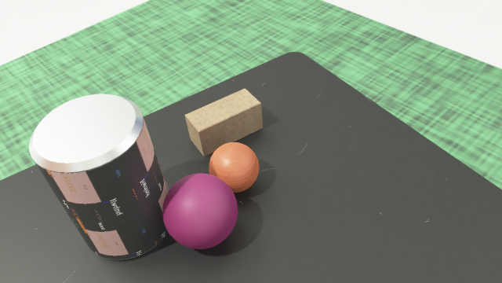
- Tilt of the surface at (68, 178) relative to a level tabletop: 90 deg
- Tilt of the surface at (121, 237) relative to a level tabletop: 90 deg
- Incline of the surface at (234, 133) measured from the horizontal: 90 deg
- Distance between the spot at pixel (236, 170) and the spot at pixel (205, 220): 58 mm
